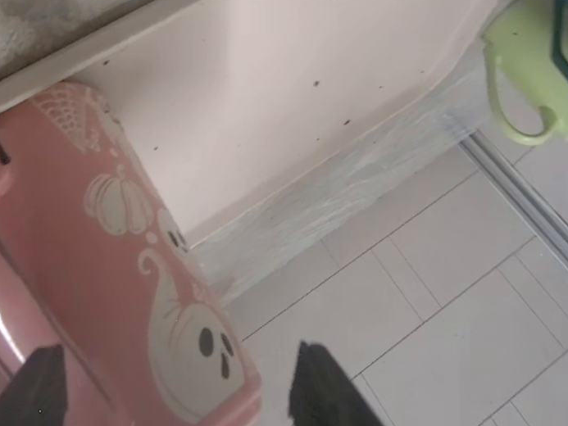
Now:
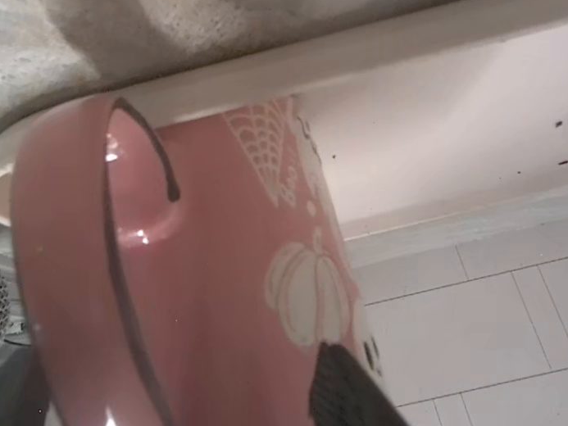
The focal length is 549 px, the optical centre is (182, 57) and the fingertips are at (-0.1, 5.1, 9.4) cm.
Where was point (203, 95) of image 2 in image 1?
[12, 88]
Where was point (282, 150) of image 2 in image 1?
[84, 119]
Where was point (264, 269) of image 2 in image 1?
[82, 194]
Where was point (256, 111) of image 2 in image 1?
[59, 96]
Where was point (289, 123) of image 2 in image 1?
[89, 102]
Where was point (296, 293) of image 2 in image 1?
[108, 204]
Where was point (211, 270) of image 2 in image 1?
[43, 203]
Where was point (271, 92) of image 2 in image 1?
[62, 74]
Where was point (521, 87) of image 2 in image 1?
[266, 55]
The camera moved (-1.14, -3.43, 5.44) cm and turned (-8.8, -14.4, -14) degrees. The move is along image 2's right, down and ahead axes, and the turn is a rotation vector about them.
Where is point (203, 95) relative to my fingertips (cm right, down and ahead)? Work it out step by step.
Match in image 1: (12, 88)
Lens distortion: small
With the camera's turn undone = (12, 88) rotated by (8.8, 14.4, 14) degrees = (161, -20)
Shift in y = -20 − 95 = -115 px
Pixels from centre = -20 − 57 = -77 px
Depth = (focal length × move down − pixels from centre × move ahead) / shift = (549 × (-3.43) − (-77) × 5.44) / (-115) = (-1883.07 − (-418.88)) / (-115) = -1464.19 / (-115) = 12.7 cm
Right of the camera = (x − centre x) × depth / focal length = (203 − 182) × 12.7 / 549 = 0.5 cm
Down from the camera = (y − centre y) × depth / focal length = (95 − 57) × 12.7 / 549 = 0.9 cm
From the fingertips = (right, down, depth) − fingertips = (0.5, 0.9, 12.7) − (-0.1, 5.1, 9.4) = (0.6, -4.2, 3.3) cm
Between the fingers? no
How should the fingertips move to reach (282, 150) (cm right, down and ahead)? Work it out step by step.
Match in image 1: (84, 119)
Lens distortion: small
With the camera's turn undone = (84, 119) rotated by (8.8, 14.4, 14) degrees = (220, 26)
Shift in y = 26 − 150 = -124 px
Pixels from centre = 26 − 57 = -31 px
Depth = (focal length × move down − pixels from centre × move ahead) / shift = (549 × (-3.43) − (-31) × 5.44) / (-124) = (-1883.07 − (-168.64)) / (-124) = -1714.43 / (-124) = 13.8 cm
Right of the camera = (x − centre x) × depth / focal length = (282 − 182) × 13.8 / 549 = 2.5 cm
Down from the camera = (y − centre y) × depth / focal length = (150 − 57) × 13.8 / 549 = 2.3 cm
From the fingertips = (right, down, depth) − fingertips = (2.5, 2.3, 13.8) − (-0.1, 5.1, 9.4) = (2.6, -2.8, 4.4) cm
Between the fingers? no
